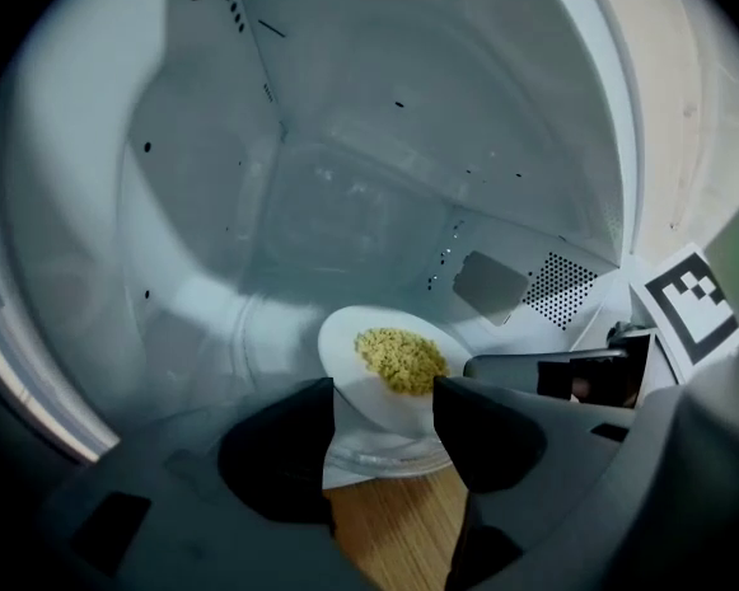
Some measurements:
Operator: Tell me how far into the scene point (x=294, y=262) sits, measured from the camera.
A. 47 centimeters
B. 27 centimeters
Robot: B. 27 centimeters
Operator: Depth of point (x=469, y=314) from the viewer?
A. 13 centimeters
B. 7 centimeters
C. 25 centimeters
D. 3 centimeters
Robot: C. 25 centimeters
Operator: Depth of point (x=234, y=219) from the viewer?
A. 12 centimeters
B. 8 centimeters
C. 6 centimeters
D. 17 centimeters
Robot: D. 17 centimeters
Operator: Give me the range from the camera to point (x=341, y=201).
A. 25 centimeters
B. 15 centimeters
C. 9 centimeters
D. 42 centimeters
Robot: A. 25 centimeters
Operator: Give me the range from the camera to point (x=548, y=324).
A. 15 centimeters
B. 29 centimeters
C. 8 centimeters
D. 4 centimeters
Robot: A. 15 centimeters
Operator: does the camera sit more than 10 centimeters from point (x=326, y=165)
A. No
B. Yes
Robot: B. Yes
